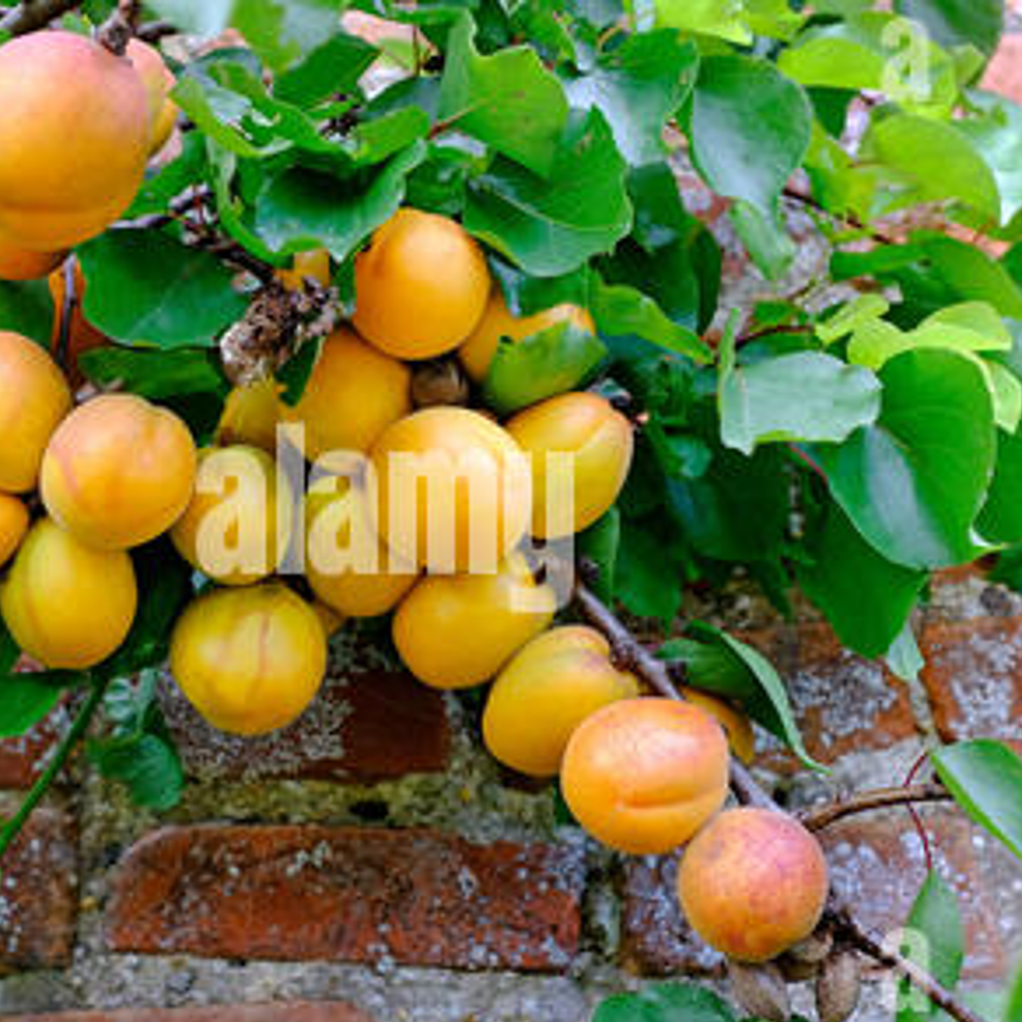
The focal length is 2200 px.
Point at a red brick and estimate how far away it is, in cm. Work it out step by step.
Pixel: (348, 897)
Opposite edges: (113, 890), (579, 904)
Span in pixels = √((579 - 113)² + (904 - 890)²) = 466 px
Physical span ≈ 19.3 cm
Depth = focal length × physical span / span in pixels = 2200 × 19.3 / 466 = 91.1 cm
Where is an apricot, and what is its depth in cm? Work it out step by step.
Pixel: (50, 138)
Opposite edges: (33, 246), (68, 33)
Span in pixels = √((68 - 33)² + (246 - 33)²) = 216 px
Physical span ≈ 6.7 cm
Depth = focal length × physical span / span in pixels = 2200 × 6.7 / 216 = 68.2 cm
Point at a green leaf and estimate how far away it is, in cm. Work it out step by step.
Pixel: (918, 460)
Opposite edges: (897, 561), (943, 351)
Span in pixels = √((943 - 897)² + (561 - 351)²) = 215 px
Physical span ≈ 7.6 cm
Depth = focal length × physical span / span in pixels = 2200 × 7.6 / 215 = 77.8 cm
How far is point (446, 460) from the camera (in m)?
0.74
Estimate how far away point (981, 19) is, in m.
0.98
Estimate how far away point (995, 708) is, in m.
0.98
